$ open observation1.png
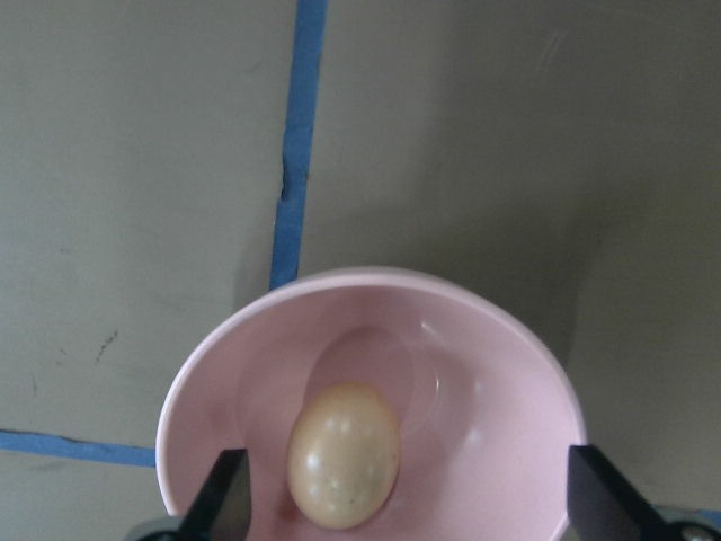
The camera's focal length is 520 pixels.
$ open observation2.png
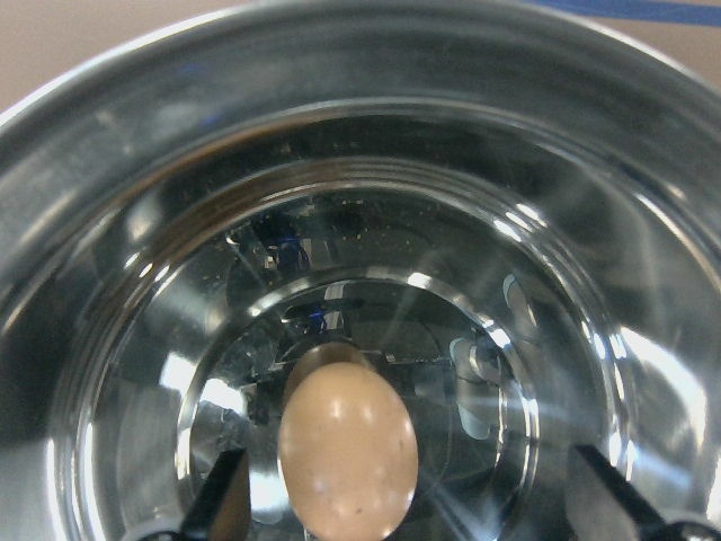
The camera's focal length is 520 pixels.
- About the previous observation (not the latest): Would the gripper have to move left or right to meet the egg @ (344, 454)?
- left
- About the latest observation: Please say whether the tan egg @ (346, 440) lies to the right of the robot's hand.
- No.
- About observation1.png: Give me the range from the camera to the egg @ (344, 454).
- 0.193 m or so.
